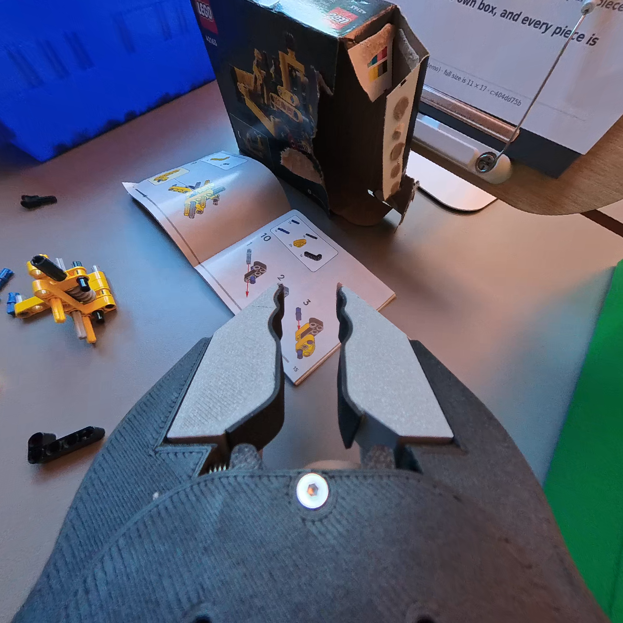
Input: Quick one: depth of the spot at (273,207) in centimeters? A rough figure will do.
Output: 23 cm
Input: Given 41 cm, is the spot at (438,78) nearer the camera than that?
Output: yep
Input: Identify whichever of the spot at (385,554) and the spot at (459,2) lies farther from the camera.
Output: the spot at (459,2)
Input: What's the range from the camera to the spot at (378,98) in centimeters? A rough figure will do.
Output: 15 cm
